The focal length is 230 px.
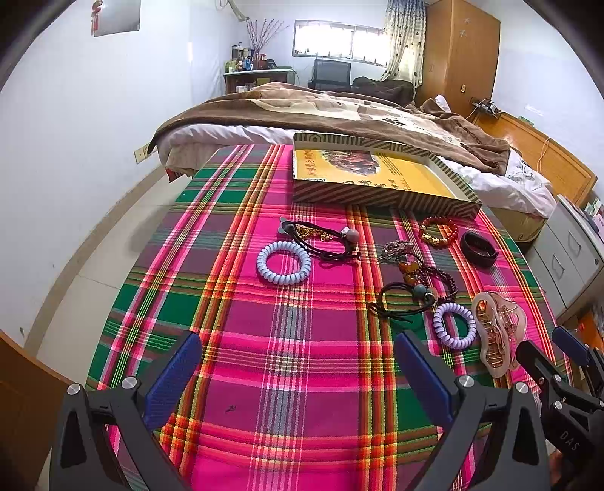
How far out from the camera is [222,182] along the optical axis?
13.59 inches

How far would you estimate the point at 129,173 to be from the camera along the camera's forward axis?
1.097 meters

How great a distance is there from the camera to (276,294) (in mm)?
208

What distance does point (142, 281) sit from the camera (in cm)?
20.5

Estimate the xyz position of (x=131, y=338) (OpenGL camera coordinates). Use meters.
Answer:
(-0.152, -0.068, -0.161)

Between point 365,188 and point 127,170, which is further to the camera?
point 127,170

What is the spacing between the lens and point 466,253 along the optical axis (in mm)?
251

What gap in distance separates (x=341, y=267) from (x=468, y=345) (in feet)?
0.502

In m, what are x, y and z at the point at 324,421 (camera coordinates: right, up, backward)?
(0.017, -0.109, -0.135)

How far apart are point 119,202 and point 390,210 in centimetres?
147.6

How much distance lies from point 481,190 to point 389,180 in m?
0.610

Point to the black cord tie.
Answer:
(321, 242)

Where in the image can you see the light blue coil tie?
(283,263)

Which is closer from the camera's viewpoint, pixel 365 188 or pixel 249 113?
pixel 365 188

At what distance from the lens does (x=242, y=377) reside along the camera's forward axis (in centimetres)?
15.4

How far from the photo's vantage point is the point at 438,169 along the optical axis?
0.417 metres

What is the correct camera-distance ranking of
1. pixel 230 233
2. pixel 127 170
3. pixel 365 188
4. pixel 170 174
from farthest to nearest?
pixel 127 170, pixel 170 174, pixel 365 188, pixel 230 233

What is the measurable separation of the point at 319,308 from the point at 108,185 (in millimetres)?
1441

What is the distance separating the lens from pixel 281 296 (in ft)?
0.675
